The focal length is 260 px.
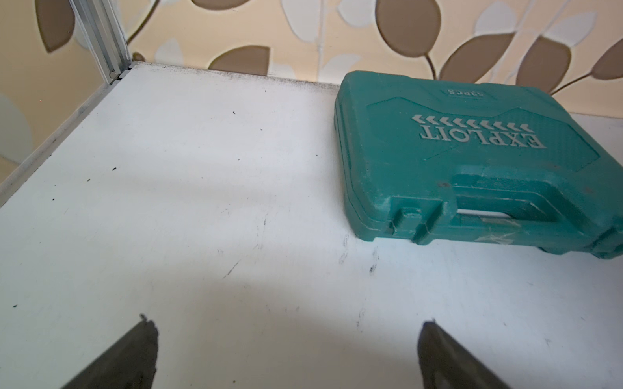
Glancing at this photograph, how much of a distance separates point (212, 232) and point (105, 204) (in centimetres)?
10.3

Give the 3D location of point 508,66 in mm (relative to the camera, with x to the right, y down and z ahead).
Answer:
(296, -183, 424)

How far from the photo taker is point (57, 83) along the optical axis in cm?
27.2

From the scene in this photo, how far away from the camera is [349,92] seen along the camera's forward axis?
0.921 ft

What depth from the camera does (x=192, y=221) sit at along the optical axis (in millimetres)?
220

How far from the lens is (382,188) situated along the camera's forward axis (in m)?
0.20

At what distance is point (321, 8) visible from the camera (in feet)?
1.21

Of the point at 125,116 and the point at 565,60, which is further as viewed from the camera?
the point at 565,60

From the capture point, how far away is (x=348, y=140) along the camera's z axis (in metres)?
0.25

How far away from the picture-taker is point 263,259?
209 millimetres

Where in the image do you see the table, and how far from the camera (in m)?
[197, 196], 0.237 m

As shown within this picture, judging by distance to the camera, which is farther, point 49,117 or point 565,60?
point 565,60

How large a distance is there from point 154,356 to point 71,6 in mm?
407

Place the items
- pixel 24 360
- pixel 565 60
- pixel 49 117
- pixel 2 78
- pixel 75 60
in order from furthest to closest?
pixel 565 60 → pixel 75 60 → pixel 49 117 → pixel 2 78 → pixel 24 360

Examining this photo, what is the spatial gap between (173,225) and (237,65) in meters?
0.30

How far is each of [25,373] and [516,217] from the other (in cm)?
37.4

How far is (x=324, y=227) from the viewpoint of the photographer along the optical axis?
0.24m

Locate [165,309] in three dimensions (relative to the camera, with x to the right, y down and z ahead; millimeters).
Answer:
(-102, 75, 176)
